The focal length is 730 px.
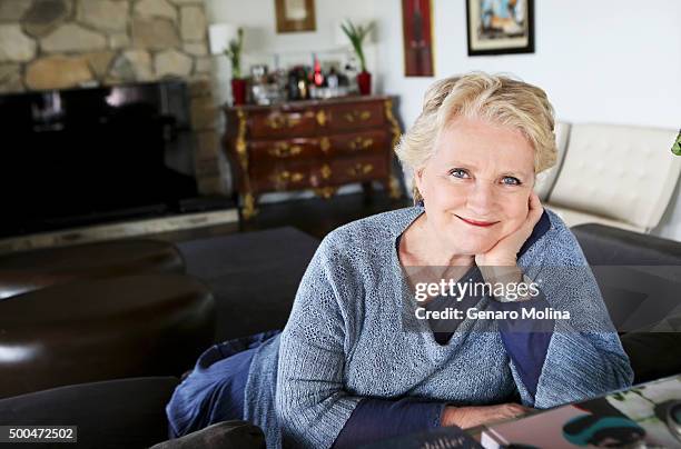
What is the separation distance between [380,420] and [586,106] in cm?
332

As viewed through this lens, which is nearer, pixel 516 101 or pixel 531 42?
pixel 516 101

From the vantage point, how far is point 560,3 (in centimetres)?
416

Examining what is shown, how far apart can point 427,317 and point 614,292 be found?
59 cm

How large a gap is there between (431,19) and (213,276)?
2.68 meters

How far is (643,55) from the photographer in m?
3.62

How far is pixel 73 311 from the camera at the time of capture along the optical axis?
2.39 metres

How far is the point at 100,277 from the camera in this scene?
9.98 ft

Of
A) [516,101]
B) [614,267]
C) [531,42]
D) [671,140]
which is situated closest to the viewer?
[516,101]

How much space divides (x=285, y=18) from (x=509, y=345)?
204 inches

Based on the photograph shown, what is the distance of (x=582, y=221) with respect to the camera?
340cm

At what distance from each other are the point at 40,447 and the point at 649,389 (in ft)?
3.62

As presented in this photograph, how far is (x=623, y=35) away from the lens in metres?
3.74

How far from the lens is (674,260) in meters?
1.70

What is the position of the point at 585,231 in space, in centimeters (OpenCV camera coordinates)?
(68, 2, 203)

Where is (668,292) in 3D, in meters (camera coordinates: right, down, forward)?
(0.71, 0.15, 1.58)

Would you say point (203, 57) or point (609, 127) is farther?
point (203, 57)

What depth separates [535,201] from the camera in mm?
1269

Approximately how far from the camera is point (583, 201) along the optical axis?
3.68 m

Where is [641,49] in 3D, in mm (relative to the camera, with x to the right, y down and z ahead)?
(1495, -871, 3633)

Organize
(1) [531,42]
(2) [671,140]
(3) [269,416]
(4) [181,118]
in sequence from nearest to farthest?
(3) [269,416]
(2) [671,140]
(1) [531,42]
(4) [181,118]

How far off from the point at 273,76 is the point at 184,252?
1.87 meters

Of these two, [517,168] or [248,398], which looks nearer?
[517,168]
